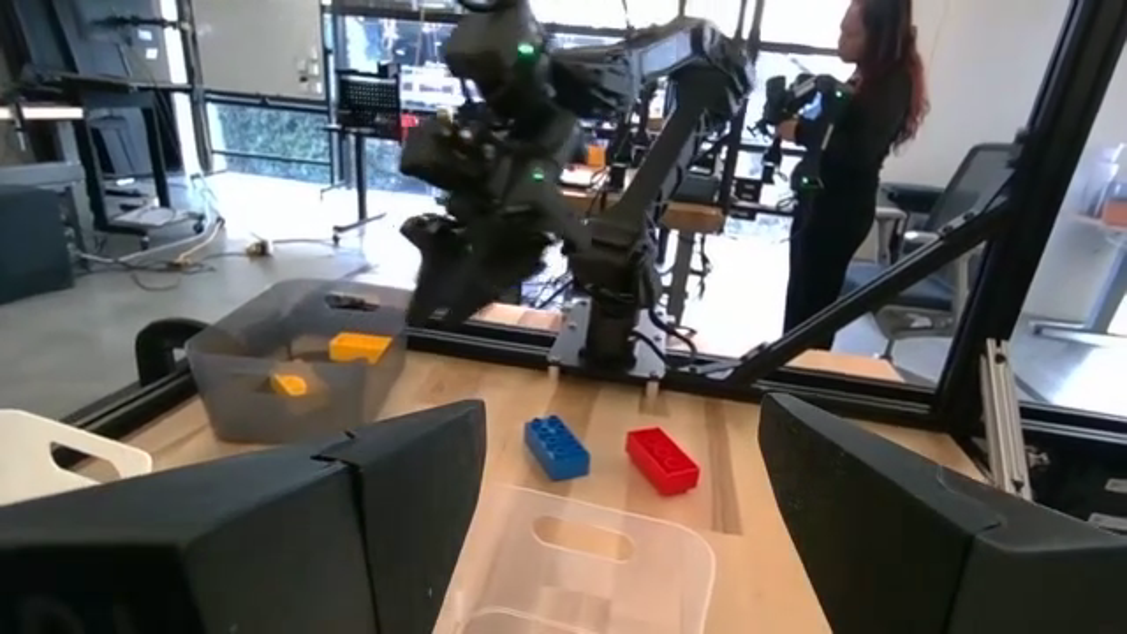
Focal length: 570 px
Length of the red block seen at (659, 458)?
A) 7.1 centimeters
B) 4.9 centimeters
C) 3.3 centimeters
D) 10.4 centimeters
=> A
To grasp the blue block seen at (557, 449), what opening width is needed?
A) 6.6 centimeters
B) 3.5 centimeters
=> B
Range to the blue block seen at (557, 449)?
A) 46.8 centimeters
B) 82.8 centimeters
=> A
